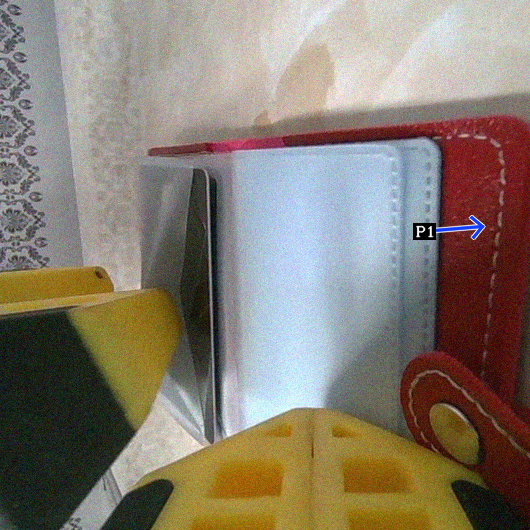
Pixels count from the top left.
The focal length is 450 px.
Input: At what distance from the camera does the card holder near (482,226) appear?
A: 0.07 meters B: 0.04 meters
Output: A
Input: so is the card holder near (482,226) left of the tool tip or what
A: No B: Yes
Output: A
